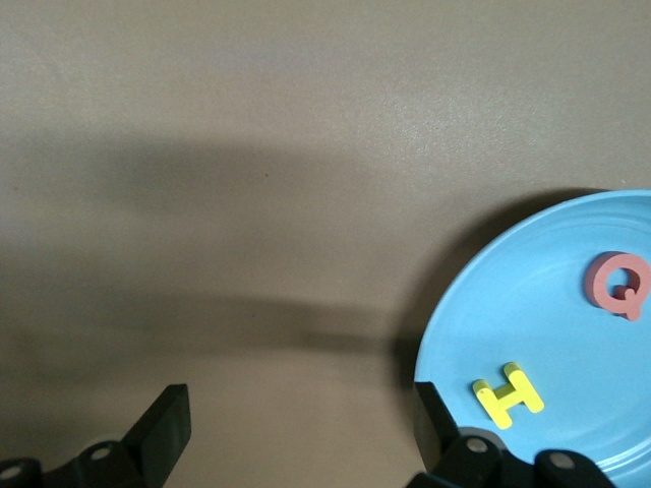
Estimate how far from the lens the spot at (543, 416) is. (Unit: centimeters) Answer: 23.0 cm
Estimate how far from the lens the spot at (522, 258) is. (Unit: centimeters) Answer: 20.6 cm
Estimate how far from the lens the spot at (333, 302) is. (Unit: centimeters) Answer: 21.5 cm
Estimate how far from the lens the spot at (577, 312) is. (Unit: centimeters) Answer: 21.6 cm
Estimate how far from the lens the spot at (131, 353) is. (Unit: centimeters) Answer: 22.0 cm
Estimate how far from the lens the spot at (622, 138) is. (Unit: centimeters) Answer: 19.8 cm
